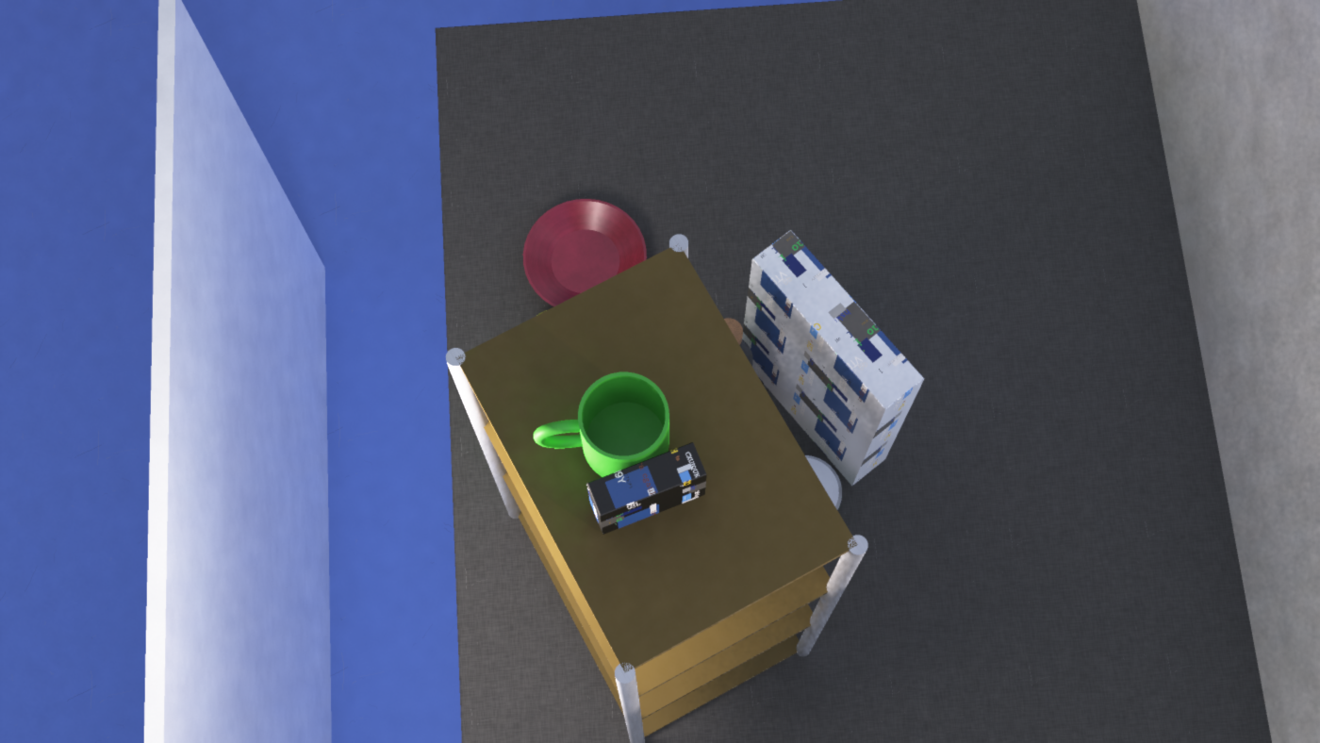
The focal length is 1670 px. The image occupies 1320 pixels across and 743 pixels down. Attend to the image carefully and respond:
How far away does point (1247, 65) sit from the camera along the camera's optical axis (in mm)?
1761

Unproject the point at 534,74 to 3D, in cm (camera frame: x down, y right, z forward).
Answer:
(-37.0, -15.7, 208.4)

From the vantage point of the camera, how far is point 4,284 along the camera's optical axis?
285.9 centimetres

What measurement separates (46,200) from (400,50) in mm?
668

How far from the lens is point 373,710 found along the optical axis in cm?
263.7

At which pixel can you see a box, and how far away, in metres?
[647,487], 1.272 metres

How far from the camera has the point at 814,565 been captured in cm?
132.1

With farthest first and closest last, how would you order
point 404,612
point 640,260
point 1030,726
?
point 404,612, point 640,260, point 1030,726

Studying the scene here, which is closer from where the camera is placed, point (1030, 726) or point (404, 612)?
point (1030, 726)

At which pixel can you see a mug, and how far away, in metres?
(615,423), 1.353 metres

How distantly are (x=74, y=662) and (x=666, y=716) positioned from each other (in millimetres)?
1255

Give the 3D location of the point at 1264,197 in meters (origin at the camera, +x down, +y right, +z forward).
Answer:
(-0.181, 0.630, 1.741)

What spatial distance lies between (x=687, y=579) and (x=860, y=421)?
46.1 cm

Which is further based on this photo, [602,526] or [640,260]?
[640,260]

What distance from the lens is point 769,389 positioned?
1.953m

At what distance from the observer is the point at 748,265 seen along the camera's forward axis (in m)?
2.005

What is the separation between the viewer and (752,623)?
4.899 ft

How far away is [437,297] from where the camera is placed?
2.848 m

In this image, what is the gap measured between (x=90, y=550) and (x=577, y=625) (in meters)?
1.192
